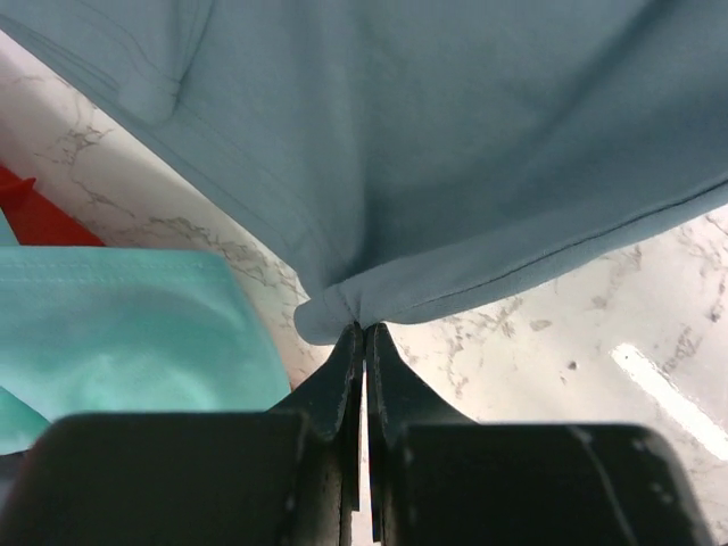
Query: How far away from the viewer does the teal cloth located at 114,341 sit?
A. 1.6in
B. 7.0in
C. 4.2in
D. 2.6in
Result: B
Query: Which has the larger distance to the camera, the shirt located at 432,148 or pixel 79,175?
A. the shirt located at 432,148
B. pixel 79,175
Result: B
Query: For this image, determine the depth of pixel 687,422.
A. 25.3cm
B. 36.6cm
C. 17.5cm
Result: A
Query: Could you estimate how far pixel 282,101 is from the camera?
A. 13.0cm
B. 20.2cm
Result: B
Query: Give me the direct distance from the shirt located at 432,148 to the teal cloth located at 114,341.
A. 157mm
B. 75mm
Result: A
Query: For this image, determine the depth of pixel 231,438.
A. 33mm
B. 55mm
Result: A
